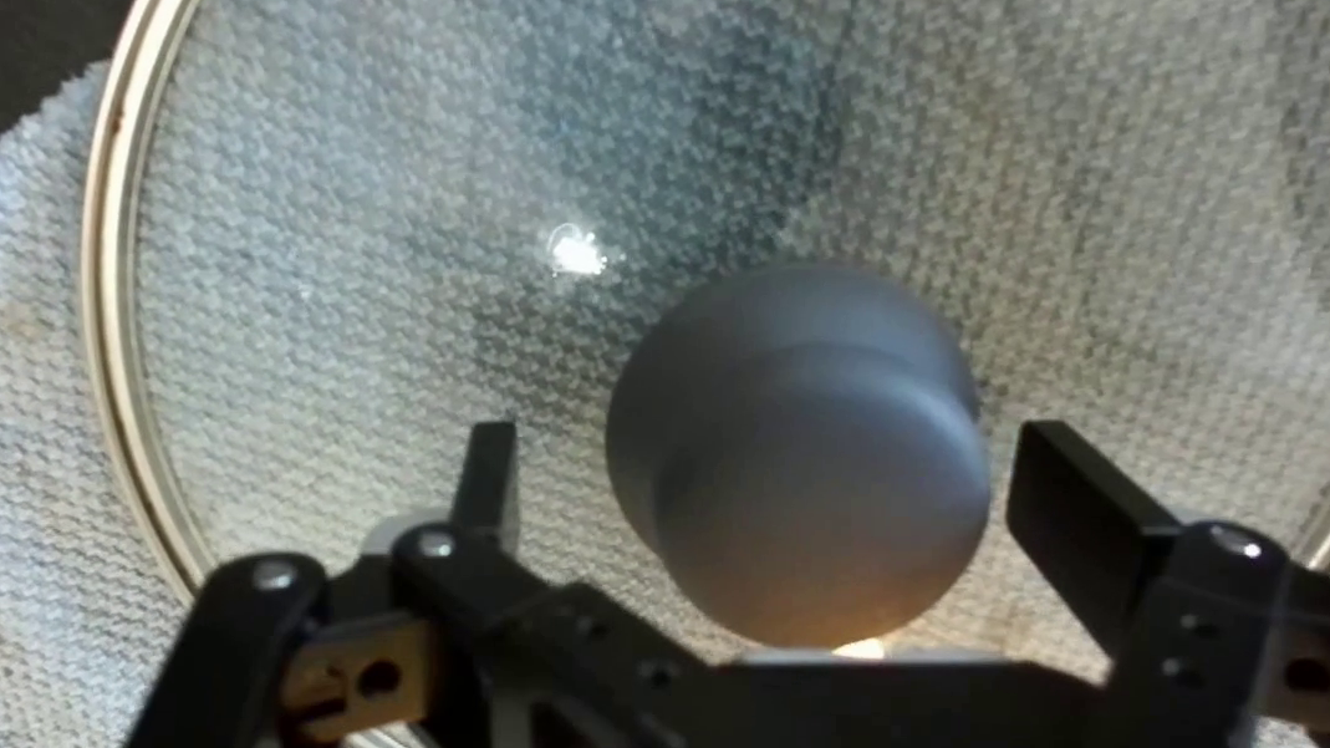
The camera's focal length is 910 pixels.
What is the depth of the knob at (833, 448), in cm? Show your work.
Actual span ≈ 6.0 cm
Edges: (620, 505), (976, 410)
Span in pixels = √((976 − 620)² + (505 − 410)²) = 368 px
Distance = focal length × actual span ÷ span in pixels = 910 × 6.0 ÷ 368 = 14.8 cm
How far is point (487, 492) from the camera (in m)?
0.130
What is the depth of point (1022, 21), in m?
0.162
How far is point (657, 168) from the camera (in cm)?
17.2
